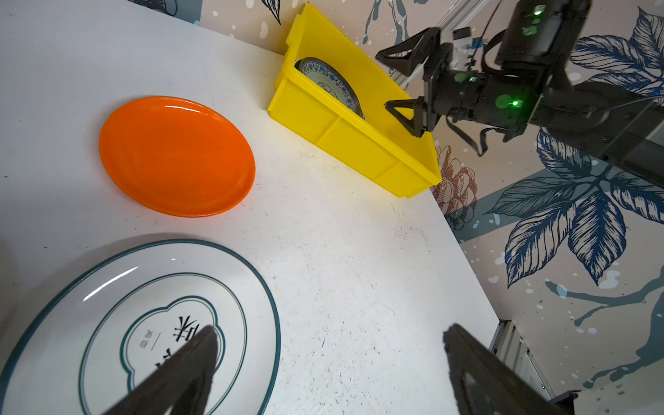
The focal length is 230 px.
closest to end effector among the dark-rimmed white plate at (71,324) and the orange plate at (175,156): the dark-rimmed white plate
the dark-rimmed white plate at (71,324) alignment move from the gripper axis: left by 0.194 m and down by 0.067 m
